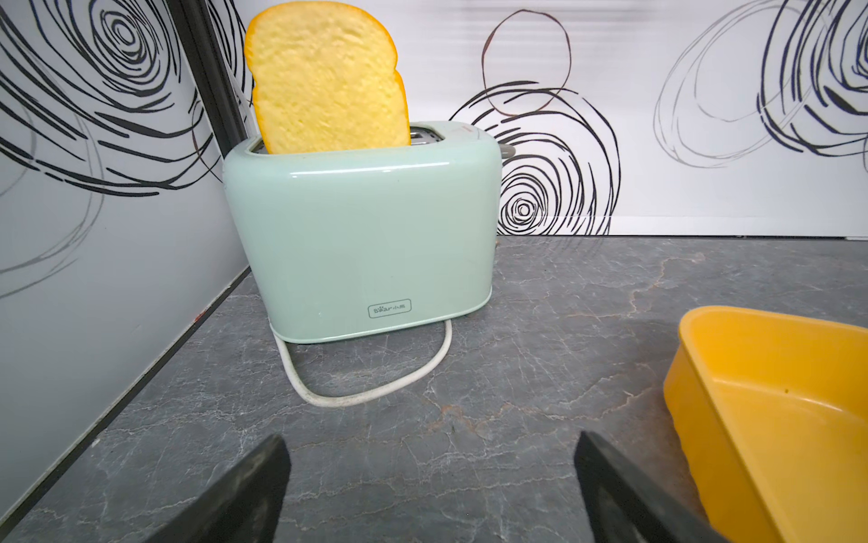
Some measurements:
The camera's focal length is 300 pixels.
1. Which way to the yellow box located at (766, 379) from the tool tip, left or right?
right
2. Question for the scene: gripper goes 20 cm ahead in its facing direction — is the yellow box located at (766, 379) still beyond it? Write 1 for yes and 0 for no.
0
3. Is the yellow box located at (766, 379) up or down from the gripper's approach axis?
down
